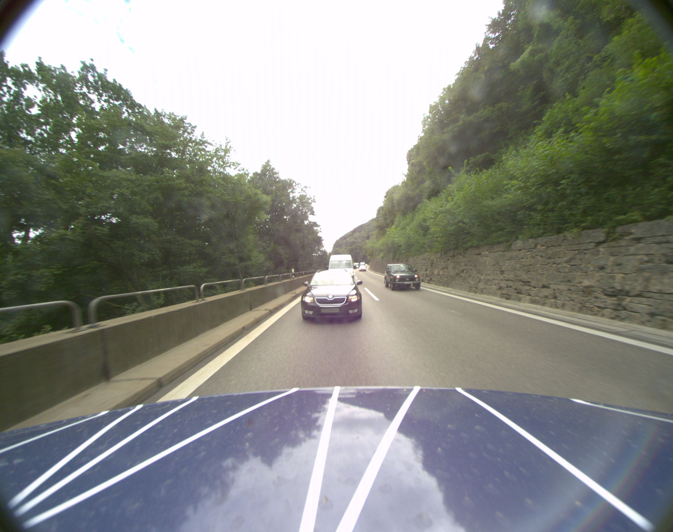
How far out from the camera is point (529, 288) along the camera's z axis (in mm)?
8021

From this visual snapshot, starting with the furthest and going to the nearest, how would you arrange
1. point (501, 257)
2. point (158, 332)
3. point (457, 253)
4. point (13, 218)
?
point (457, 253), point (501, 257), point (13, 218), point (158, 332)

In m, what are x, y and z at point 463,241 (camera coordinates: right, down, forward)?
(7.23, -1.54, 13.66)

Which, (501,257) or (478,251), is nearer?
(501,257)

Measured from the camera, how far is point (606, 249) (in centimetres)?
598

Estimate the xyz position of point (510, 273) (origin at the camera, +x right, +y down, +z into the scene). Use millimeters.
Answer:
(6582, 198, 9007)

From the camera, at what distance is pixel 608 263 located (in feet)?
19.0

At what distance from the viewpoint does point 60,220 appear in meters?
9.40

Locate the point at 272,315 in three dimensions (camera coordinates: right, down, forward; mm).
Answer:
(-2320, 1665, 8410)

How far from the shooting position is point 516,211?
29.5 feet

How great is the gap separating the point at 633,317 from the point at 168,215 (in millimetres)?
18826

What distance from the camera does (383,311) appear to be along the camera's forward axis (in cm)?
880

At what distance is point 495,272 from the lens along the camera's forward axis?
9.91 meters

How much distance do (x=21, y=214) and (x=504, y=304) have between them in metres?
15.8

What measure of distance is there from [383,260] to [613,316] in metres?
36.9

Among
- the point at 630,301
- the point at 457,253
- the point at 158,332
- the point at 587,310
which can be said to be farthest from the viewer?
the point at 457,253

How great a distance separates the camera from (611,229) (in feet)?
19.3

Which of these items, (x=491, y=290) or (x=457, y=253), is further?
(x=457, y=253)

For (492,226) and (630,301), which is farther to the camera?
(492,226)

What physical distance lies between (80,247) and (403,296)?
1318 cm

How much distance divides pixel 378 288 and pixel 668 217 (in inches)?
504

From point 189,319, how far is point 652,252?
9.86m

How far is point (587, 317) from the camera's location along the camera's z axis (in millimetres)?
5943
